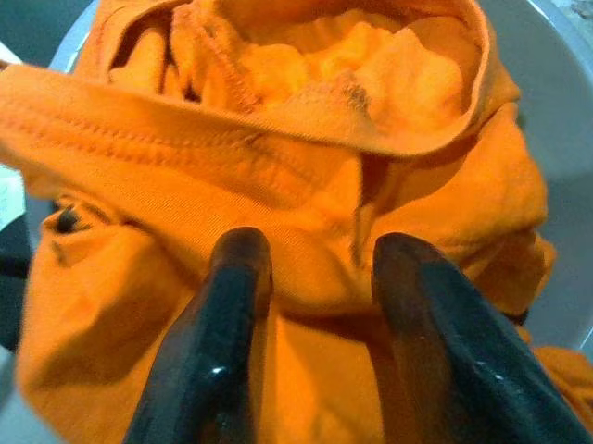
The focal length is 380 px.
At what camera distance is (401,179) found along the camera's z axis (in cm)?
13.3

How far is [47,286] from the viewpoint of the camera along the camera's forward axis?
0.091 metres

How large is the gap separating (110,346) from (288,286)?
0.046 m

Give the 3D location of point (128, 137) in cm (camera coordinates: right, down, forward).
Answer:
(-4.6, -2.3, 10.0)

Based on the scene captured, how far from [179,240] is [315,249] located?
3.7cm

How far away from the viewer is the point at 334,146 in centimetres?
10.8

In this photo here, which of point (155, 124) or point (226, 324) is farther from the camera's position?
point (155, 124)

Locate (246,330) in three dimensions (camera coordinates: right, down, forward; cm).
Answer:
(-0.9, 1.8, 6.3)

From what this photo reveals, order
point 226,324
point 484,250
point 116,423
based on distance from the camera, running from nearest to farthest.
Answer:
1. point 226,324
2. point 116,423
3. point 484,250

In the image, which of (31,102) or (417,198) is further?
(417,198)

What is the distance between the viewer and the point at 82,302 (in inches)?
3.43

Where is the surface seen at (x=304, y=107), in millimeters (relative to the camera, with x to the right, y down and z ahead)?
(1, -34, 109)

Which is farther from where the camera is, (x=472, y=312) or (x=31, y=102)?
(x=31, y=102)

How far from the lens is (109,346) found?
0.091 metres

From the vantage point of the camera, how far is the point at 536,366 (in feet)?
0.188

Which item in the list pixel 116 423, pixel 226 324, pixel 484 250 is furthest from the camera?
pixel 484 250

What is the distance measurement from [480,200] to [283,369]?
0.078 m

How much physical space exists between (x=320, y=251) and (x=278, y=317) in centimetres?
2.2

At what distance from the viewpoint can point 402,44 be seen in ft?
0.489

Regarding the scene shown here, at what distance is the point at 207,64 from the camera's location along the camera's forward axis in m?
0.130

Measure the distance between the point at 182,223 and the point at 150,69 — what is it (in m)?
0.061

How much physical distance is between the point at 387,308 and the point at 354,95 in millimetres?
64

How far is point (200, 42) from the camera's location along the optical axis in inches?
5.08
